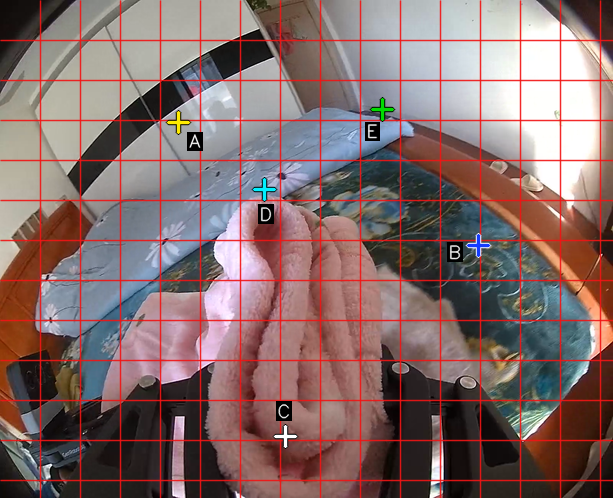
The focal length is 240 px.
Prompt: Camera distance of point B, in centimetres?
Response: 31.1 cm

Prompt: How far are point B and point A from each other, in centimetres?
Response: 203.6 cm

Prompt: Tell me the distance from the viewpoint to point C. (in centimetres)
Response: 4.9 cm

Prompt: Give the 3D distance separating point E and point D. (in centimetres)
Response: 277.1 cm

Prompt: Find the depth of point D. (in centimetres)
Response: 64.9 cm

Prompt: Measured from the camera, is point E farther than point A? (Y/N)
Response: Y

